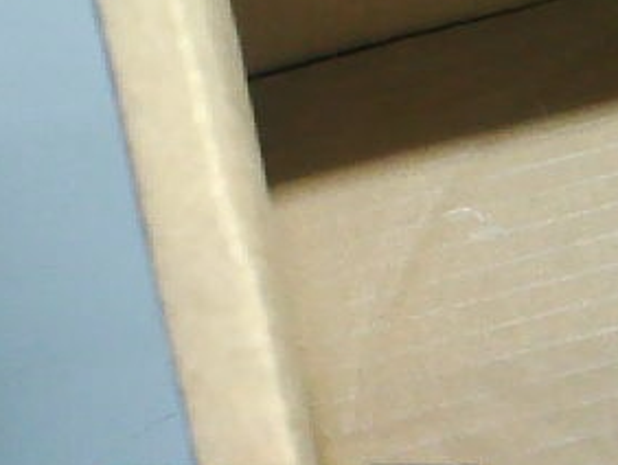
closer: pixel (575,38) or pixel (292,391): Pixel (292,391)
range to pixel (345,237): 30.9cm
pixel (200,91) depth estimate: 10.6cm
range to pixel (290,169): 31.5cm
